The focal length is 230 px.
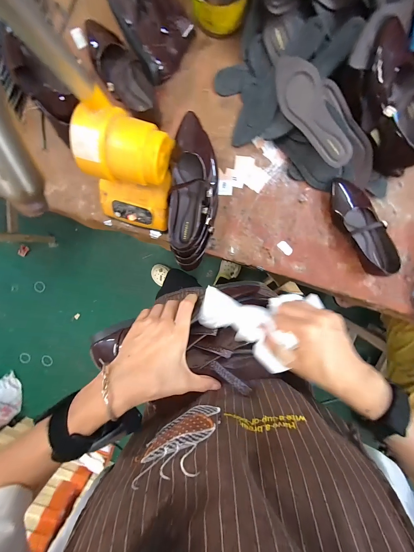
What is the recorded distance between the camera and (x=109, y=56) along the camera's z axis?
0.504 m

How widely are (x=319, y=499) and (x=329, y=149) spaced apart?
1.860 feet

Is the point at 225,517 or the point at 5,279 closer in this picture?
the point at 225,517

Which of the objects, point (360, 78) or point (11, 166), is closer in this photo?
point (11, 166)

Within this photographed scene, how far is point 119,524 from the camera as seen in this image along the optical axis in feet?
0.511

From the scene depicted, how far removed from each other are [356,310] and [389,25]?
125.1 centimetres

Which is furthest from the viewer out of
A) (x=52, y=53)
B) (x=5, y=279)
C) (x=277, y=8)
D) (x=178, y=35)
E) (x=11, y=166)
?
(x=5, y=279)

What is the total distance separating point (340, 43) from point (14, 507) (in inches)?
33.14

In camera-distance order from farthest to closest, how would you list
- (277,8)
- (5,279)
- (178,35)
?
(5,279) → (178,35) → (277,8)

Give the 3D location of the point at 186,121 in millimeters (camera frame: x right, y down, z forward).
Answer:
(-39, -300, 441)

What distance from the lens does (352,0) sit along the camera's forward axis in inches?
17.49

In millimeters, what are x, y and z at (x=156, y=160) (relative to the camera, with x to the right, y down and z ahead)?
(-90, -207, 406)

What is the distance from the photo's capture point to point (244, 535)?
0.125m

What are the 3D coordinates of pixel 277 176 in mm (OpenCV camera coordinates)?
(176, -249, 565)

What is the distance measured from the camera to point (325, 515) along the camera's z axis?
0.477ft

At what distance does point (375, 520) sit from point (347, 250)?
0.570m

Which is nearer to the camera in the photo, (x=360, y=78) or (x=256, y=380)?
(x=256, y=380)

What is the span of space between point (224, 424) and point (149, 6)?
0.739 metres

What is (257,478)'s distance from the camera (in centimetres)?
17.1

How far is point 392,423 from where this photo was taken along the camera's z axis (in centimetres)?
23.6

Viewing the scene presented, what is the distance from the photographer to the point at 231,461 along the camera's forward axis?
0.167 m

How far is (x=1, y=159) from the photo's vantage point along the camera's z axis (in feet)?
0.776

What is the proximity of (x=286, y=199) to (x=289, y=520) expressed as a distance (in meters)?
0.573
